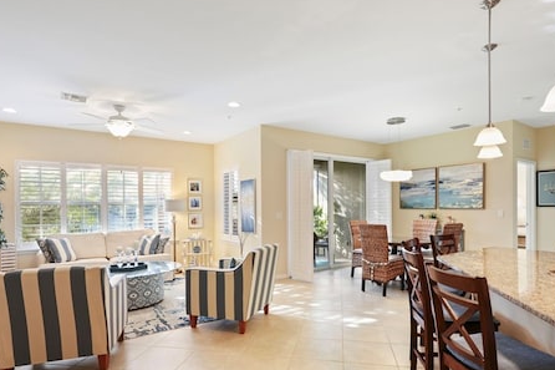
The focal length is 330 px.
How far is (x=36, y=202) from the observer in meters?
5.70

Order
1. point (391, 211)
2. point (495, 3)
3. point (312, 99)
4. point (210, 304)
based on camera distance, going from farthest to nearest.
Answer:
1. point (391, 211)
2. point (312, 99)
3. point (210, 304)
4. point (495, 3)

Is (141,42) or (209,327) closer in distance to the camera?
(141,42)

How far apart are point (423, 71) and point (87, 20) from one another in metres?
3.14

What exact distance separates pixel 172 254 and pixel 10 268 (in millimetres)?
2591

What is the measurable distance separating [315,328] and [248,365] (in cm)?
104

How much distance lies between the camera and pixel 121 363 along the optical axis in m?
2.72

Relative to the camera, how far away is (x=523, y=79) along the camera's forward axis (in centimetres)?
374

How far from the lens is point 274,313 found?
396 cm

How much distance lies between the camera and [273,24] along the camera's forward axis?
2629mm

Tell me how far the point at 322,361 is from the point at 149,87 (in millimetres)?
3528

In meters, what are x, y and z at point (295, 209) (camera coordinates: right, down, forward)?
(0.33, 0.46, 5.81)

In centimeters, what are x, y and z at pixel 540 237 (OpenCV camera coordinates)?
(483, 97, 582)

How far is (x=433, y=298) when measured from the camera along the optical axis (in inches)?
63.0

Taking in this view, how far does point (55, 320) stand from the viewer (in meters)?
2.49

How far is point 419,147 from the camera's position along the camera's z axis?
6823mm

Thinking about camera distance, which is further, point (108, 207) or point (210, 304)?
point (108, 207)

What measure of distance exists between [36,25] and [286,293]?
13.7 ft

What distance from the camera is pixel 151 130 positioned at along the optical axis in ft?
17.5

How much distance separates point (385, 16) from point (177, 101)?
2933 mm

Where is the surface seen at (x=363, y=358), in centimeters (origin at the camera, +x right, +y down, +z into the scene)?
(77, 153, 276)

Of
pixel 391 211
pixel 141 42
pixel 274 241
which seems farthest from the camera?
pixel 391 211

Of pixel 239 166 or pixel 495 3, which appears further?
pixel 239 166
